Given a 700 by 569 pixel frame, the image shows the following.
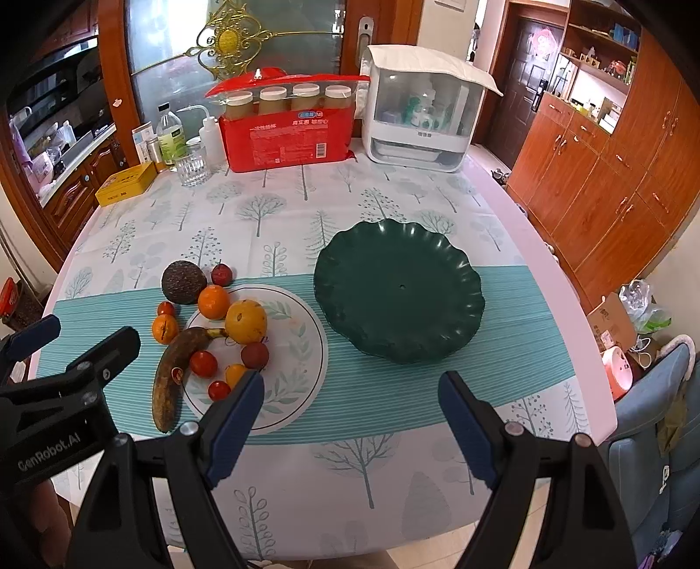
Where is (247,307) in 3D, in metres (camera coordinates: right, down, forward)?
(-0.119, 0.007, 0.291)

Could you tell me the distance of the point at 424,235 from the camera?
41.7cm

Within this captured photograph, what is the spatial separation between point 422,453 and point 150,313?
0.420 metres

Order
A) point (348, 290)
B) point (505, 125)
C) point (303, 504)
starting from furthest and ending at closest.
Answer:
point (505, 125) > point (348, 290) > point (303, 504)

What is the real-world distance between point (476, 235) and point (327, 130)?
14.90 inches

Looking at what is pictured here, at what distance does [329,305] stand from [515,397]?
0.282 meters

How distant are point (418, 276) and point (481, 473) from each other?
337mm

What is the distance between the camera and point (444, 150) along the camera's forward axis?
547 millimetres

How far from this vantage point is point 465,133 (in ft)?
1.633

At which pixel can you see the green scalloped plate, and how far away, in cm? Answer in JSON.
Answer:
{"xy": [398, 293], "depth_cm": 36.6}

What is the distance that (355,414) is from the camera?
28.2 cm

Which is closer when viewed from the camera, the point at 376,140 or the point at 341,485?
the point at 341,485

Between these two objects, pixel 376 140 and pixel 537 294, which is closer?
pixel 537 294

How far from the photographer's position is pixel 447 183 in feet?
1.853

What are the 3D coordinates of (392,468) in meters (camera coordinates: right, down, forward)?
(0.046, 0.184, 0.249)

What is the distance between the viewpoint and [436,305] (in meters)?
0.360

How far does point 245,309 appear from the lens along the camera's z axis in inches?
11.36

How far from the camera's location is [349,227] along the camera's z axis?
446 millimetres
